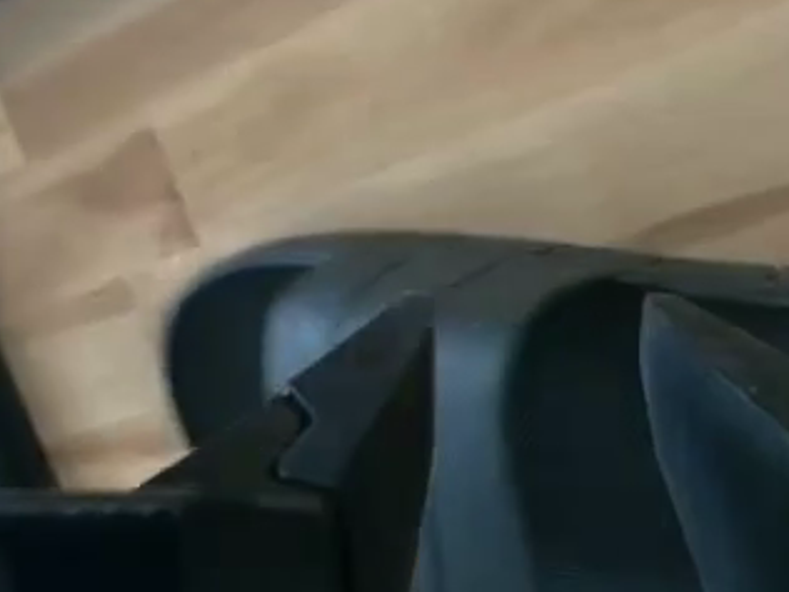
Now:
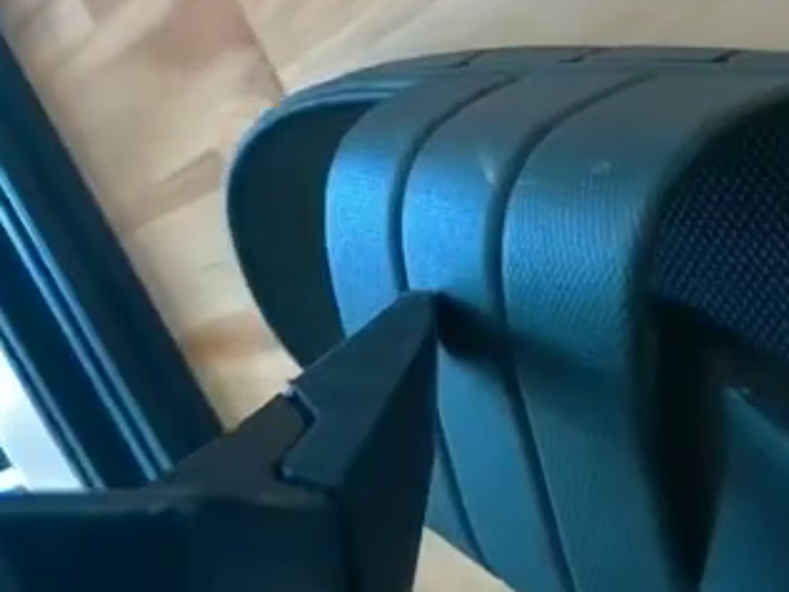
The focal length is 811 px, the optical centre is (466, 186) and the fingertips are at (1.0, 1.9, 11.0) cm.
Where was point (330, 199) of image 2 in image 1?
[272, 338]
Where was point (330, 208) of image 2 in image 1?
[272, 345]
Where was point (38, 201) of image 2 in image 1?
out of view
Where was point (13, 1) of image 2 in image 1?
out of view
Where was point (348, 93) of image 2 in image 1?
[288, 258]
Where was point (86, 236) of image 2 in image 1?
out of view
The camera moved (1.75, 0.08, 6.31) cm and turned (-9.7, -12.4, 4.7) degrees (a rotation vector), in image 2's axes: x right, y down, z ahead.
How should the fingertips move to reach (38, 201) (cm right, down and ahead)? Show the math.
Same point in image 1: out of view, so can't triangulate
Depth ≈ 26.5 cm
Right of the camera = (x - centre x) · depth / focal length = (38 - 466) · 26.5 / 811 = -14.0 cm
Down from the camera = (y - centre y) · depth / focal length = (201 - 186) · 26.5 / 811 = 0.5 cm
From the fingertips = (right, down, depth) - fingertips = (-14.0, 0.5, 26.5) - (1.0, 1.9, 11.0) = (-15.0, -1.4, 15.5) cm
Would closing now pinch that exact spot? no
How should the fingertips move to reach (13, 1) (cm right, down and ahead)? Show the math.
Same point in image 1: out of view, so can't triangulate
Depth ≈ 25.5 cm
Right of the camera ≈ -14.4 cm
Down from the camera ≈ -5.9 cm
From the fingertips = (right, down, depth) - fingertips = (-14.4, -5.9, 25.5) - (1.0, 1.9, 11.0) = (-15.4, -7.8, 14.5) cm
Would closing now pinch that exact spot? no
